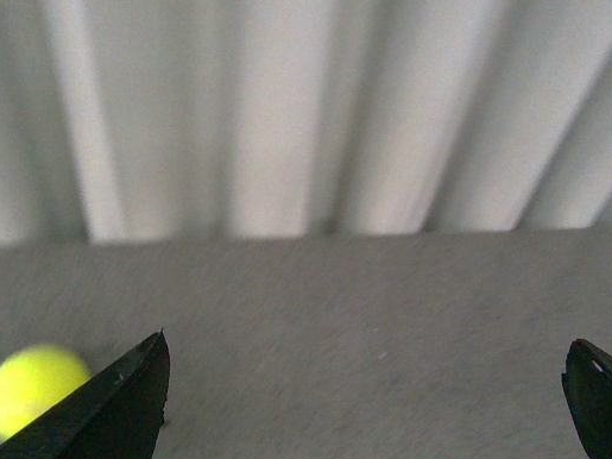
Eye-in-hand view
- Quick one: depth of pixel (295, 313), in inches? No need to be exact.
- about 21 inches
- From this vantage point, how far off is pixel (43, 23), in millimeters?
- about 383 millimeters
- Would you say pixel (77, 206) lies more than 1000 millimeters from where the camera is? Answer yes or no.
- no
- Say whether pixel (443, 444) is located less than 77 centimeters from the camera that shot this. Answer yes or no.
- yes
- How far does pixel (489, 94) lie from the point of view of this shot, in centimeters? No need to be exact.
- about 51 centimeters
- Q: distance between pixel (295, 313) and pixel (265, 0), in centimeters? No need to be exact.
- about 31 centimeters
